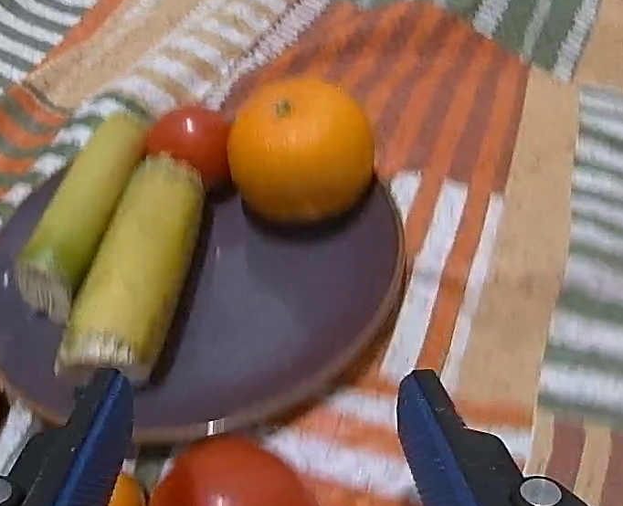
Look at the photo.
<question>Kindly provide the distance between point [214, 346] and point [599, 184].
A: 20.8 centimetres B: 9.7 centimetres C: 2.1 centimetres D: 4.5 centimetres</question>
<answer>A</answer>
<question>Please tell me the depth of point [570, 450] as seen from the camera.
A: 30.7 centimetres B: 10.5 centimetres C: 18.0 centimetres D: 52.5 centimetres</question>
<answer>C</answer>
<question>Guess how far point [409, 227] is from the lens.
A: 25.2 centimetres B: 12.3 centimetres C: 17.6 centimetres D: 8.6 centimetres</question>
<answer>A</answer>
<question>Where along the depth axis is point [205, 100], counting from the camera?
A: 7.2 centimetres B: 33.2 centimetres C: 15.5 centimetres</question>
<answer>B</answer>
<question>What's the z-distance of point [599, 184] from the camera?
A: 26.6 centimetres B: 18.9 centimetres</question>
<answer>A</answer>
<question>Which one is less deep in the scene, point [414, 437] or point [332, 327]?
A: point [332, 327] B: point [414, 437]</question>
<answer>B</answer>
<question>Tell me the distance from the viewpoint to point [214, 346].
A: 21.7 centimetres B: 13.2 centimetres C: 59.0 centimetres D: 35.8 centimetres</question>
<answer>A</answer>
